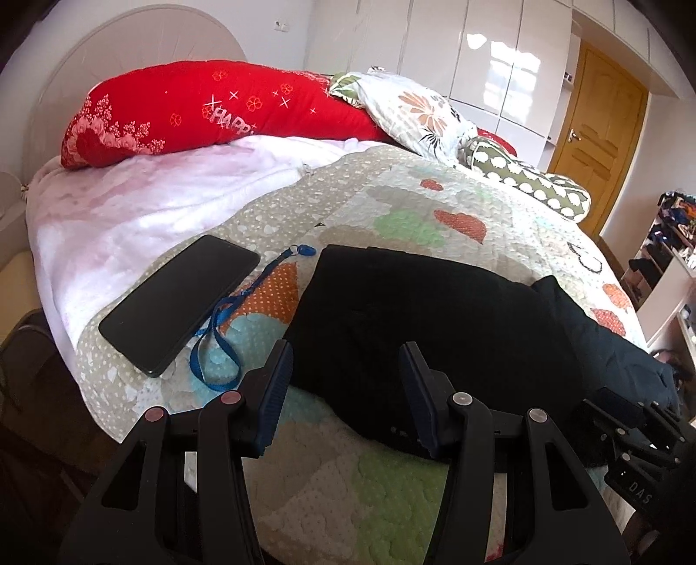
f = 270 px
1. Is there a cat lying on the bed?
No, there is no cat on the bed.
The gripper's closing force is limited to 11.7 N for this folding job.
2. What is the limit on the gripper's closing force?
11.7 N
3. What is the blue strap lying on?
The patterned quilt on the bed
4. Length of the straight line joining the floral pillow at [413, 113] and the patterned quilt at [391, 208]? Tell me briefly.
Roughly 41.9 cm in a straight line.
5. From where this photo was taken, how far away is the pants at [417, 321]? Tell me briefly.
Estimated at 18.5 cm.
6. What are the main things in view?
Bed, quilt, phone, lanyard, black clothing, pillows, door, cabinets, grippers
